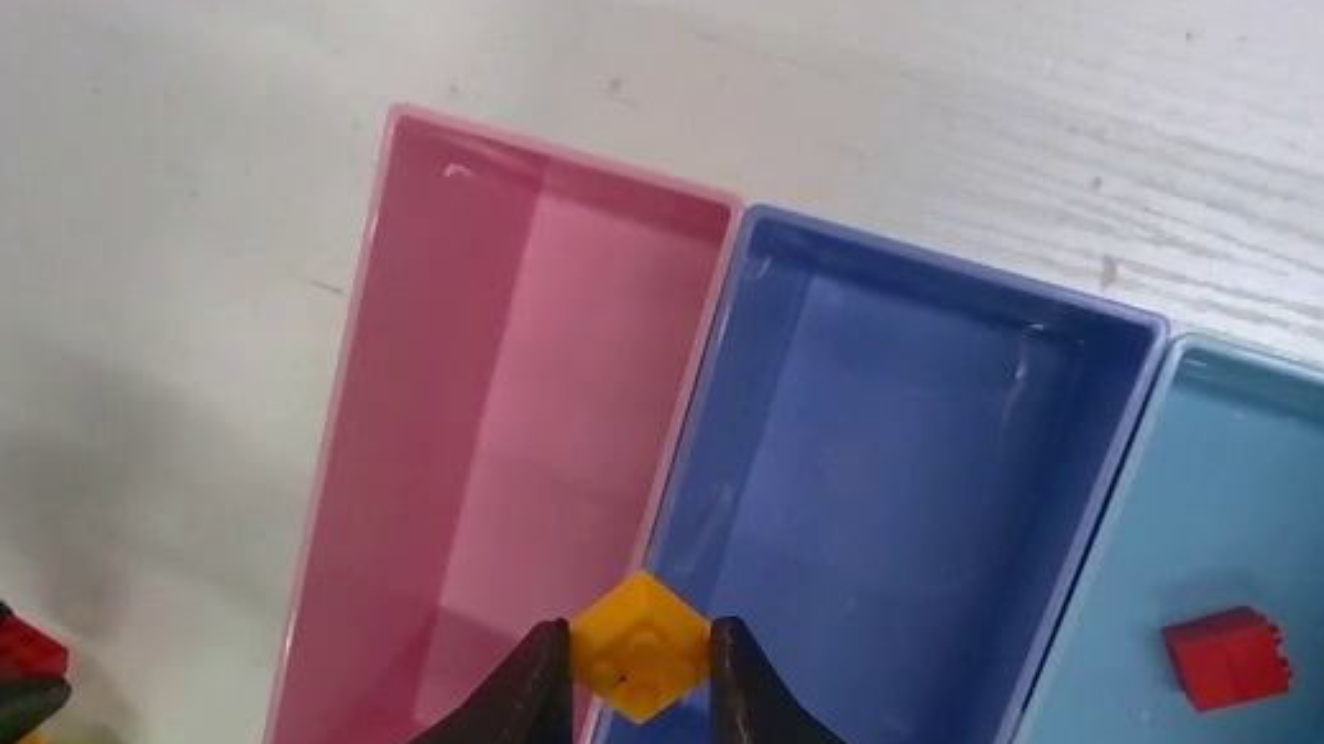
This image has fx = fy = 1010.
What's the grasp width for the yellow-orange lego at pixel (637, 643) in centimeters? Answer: 1.8cm
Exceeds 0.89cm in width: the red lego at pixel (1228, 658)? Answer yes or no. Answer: Yes
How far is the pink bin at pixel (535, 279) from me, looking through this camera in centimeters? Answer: 26.4cm
